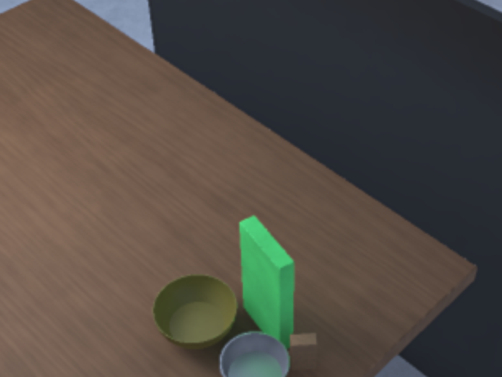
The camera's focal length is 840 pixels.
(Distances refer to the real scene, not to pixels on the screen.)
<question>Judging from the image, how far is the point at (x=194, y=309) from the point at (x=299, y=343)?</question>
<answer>Approx. 152 millimeters</answer>
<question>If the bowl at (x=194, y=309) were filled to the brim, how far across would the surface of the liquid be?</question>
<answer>Approx. 94 millimeters</answer>
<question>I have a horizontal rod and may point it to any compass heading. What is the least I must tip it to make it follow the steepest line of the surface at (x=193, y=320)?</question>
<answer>Approx. 0°</answer>
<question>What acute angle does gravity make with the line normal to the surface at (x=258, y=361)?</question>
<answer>Approx. 1°</answer>
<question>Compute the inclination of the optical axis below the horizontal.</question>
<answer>Approx. 46°</answer>
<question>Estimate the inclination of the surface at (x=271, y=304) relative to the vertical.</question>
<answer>Approx. 0°</answer>
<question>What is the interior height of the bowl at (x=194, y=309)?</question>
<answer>Approx. 33 millimeters</answer>
